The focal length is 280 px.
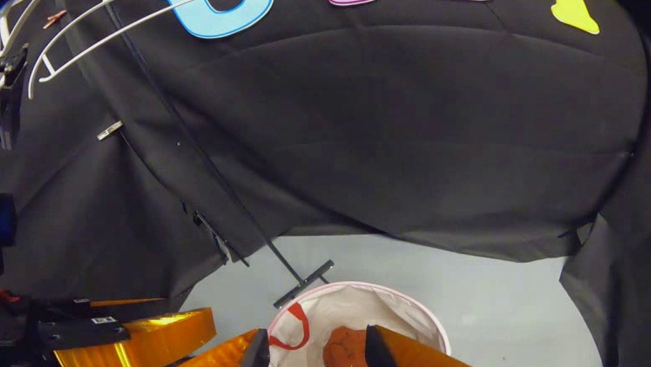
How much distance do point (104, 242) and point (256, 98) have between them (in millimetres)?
1050

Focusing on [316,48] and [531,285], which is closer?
[316,48]

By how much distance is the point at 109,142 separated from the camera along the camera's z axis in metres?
0.747

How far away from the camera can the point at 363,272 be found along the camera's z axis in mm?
1009

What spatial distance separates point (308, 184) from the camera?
2.829 ft

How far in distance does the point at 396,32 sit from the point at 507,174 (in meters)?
0.484

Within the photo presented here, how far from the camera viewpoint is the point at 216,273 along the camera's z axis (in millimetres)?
1372

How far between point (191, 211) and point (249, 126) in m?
0.623

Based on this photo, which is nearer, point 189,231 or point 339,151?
point 339,151

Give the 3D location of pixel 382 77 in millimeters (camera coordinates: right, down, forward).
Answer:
(124, -264, 533)

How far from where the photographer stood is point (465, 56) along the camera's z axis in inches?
17.09

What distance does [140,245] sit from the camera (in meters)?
1.033

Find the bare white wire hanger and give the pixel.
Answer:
(106,28)

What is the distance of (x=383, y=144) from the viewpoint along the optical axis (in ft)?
2.183

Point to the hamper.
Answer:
(396,304)

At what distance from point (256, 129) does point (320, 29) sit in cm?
37.6

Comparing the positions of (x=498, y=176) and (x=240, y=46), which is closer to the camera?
(x=240, y=46)

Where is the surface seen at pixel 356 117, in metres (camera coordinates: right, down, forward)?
(0.075, -0.182, 0.631)

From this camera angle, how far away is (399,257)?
99.3 centimetres
